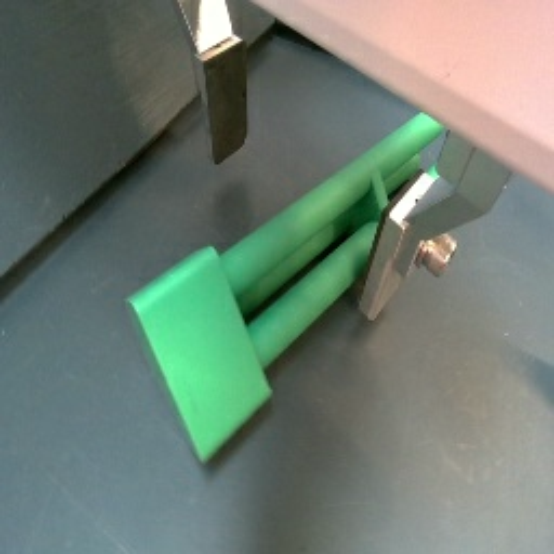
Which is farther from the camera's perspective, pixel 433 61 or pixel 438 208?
pixel 438 208

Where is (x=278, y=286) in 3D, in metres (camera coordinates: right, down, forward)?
(0.003, 0.002, 0.135)

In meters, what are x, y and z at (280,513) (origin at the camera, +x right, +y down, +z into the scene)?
(0.003, 0.053, 0.102)

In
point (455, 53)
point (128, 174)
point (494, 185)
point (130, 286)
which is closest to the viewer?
point (455, 53)

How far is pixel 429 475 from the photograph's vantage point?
10.8cm

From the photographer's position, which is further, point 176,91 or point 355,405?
point 176,91

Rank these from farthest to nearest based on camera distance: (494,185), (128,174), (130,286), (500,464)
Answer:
(128,174) → (130,286) → (500,464) → (494,185)

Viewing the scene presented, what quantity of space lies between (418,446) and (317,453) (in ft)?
0.113

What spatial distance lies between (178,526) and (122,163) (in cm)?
12.9

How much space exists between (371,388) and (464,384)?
0.035 meters

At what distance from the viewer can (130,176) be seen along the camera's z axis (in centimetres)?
17.6

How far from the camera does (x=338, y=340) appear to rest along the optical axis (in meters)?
0.132

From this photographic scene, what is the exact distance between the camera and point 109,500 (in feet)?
0.336

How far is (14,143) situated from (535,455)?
0.214 meters

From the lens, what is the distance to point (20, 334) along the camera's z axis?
129 mm

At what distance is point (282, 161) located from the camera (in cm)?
18.6

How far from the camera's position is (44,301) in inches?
5.38

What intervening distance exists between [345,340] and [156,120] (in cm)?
13.3

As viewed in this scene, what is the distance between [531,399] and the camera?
0.122m

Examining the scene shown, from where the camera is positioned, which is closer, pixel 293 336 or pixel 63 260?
pixel 293 336

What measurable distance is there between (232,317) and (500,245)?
137mm

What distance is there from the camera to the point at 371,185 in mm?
134

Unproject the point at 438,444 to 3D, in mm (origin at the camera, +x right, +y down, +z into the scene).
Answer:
(57, 42, 113)
